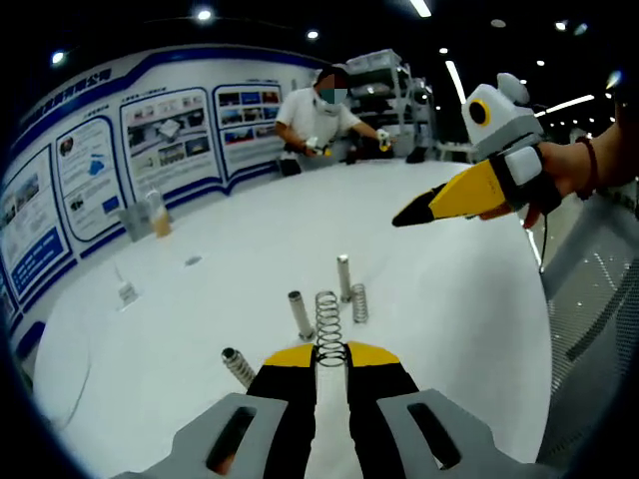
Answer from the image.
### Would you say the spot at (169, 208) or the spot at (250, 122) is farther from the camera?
The spot at (250, 122).

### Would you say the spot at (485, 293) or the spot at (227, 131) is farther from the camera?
The spot at (227, 131).

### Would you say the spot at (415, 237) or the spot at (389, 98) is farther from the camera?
The spot at (389, 98).

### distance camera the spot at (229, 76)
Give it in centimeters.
163 centimeters.

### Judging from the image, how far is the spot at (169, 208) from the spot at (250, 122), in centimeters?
131 centimeters.

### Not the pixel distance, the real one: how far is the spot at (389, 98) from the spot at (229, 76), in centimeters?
255 centimeters.

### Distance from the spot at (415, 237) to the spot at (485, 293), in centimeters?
18 centimeters.

